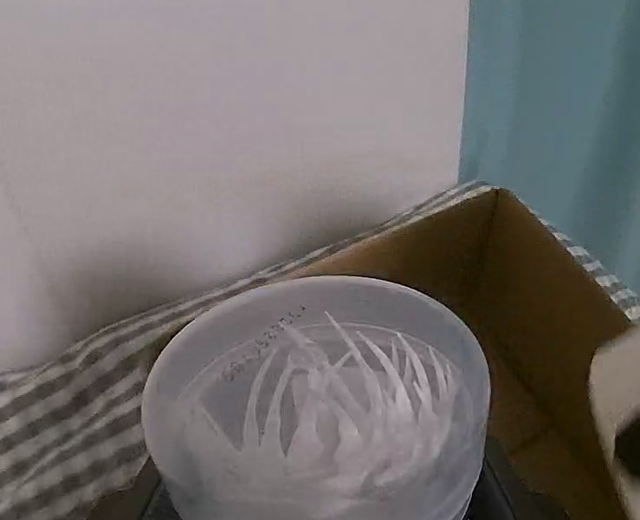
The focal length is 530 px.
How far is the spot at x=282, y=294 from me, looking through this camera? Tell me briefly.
From the lens, the spot at x=282, y=294 is about 9.9 centimetres away.

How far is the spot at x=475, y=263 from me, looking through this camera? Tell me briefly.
From the lens, the spot at x=475, y=263 is about 26.9 centimetres away.

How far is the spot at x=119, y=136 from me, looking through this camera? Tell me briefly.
From the lens, the spot at x=119, y=136 is about 28.8 centimetres away.

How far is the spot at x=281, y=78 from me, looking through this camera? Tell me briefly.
From the lens, the spot at x=281, y=78 is about 31.6 centimetres away.

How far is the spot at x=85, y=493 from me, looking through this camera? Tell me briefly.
From the lens, the spot at x=85, y=493 is about 26.1 centimetres away.

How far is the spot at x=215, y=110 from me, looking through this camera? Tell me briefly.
From the lens, the spot at x=215, y=110 is about 30.8 centimetres away.

